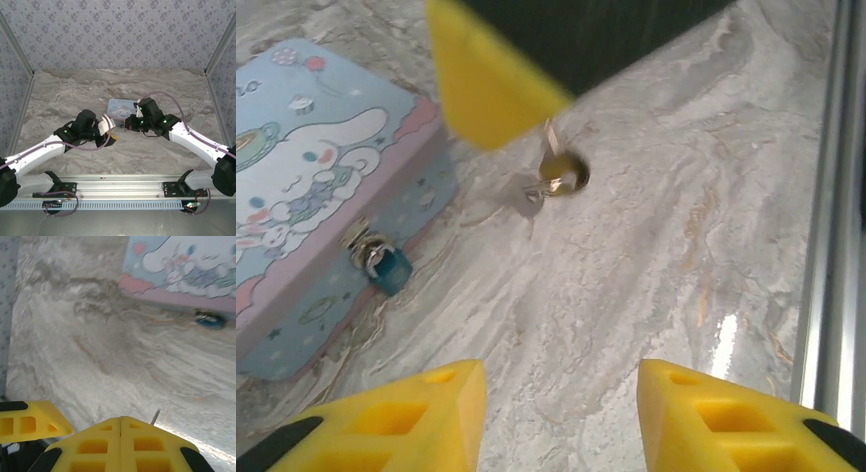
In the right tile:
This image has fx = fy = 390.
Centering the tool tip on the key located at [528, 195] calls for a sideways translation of 20 mm left.
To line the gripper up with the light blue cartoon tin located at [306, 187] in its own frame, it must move 7 mm up.
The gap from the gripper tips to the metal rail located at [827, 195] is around 313 mm.
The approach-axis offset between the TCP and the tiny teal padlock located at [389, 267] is 131 mm.
